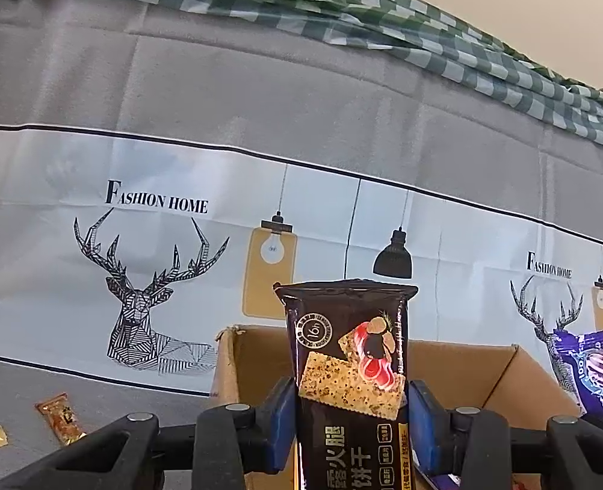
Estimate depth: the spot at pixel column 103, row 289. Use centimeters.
47.7

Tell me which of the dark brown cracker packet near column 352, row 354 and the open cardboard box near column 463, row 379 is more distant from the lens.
open cardboard box

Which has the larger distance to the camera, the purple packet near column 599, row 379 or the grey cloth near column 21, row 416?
grey cloth

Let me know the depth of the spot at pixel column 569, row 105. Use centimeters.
67.3

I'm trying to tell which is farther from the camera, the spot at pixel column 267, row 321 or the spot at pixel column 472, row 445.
spot at pixel column 267, row 321

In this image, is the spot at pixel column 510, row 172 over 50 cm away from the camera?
yes

